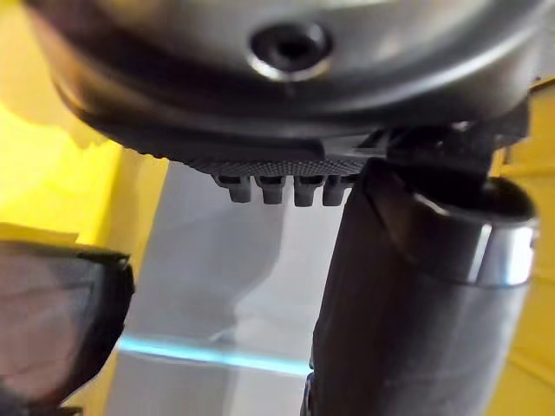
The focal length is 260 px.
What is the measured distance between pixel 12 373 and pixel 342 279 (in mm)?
140

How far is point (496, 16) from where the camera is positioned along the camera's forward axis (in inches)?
1.45

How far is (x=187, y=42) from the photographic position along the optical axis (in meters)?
0.039

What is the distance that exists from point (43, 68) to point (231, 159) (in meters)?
0.156

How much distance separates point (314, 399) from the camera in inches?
3.20

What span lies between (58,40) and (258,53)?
0.032 meters

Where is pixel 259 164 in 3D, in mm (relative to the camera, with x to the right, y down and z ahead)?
(-9, -18, 78)

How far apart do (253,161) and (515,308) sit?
0.064 m

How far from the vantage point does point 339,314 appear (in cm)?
6.5

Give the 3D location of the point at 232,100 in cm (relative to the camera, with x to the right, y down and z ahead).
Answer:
(-1.0, -2.1, 4.5)

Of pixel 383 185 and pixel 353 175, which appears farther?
pixel 353 175

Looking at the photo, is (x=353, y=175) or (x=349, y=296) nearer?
(x=349, y=296)

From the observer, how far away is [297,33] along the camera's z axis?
3.9 centimetres

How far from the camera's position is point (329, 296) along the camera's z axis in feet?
0.234

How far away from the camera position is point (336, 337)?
6.6cm

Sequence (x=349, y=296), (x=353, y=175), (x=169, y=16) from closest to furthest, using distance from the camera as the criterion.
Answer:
(x=169, y=16) → (x=349, y=296) → (x=353, y=175)

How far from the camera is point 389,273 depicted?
4.9 cm

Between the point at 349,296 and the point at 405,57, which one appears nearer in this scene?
the point at 405,57

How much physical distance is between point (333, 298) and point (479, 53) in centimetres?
5.8

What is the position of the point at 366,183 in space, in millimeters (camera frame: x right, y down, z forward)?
(19, -10, 62)

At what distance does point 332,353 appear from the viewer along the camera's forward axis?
0.068m

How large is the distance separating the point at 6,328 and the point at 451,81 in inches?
6.72

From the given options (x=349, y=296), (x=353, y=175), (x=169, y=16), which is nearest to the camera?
(x=169, y=16)
